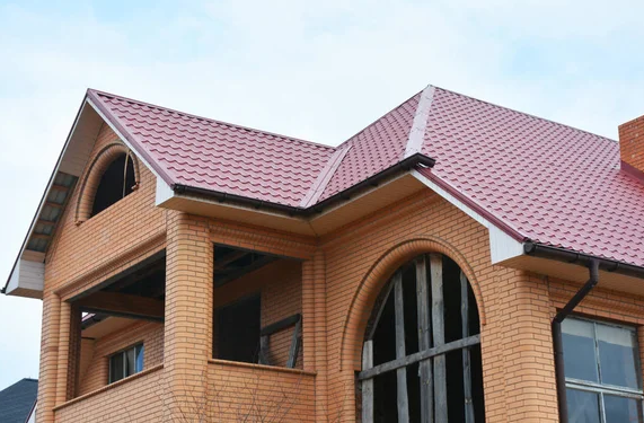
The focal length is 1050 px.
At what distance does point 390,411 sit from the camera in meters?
13.7

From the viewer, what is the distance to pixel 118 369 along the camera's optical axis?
68.5ft

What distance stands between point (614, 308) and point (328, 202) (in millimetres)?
3760

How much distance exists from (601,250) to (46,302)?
9315 millimetres

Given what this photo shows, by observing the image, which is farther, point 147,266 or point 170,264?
point 147,266

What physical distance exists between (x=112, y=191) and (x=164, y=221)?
3.23 metres

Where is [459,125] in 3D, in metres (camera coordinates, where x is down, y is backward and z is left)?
(-1.22, -15.02, -1.96)

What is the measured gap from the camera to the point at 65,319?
54.6 feet

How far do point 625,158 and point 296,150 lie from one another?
5.07m

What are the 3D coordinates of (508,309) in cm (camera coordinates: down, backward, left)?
(107, -1145, -202)

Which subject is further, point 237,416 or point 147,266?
point 147,266

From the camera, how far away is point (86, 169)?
54.8 feet

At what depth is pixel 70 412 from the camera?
15485 mm

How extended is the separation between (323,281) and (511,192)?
3182mm

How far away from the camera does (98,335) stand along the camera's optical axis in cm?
2128

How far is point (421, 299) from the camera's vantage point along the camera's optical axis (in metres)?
13.2

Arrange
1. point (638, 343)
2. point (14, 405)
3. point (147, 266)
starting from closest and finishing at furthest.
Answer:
point (638, 343)
point (147, 266)
point (14, 405)

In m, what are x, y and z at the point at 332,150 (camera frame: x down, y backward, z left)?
(-0.96, -16.67, -0.16)

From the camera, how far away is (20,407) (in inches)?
1287

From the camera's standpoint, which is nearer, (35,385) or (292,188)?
(292,188)

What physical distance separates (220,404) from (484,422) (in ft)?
11.4

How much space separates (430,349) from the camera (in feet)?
41.9

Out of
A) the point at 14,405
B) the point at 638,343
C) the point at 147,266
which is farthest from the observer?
the point at 14,405
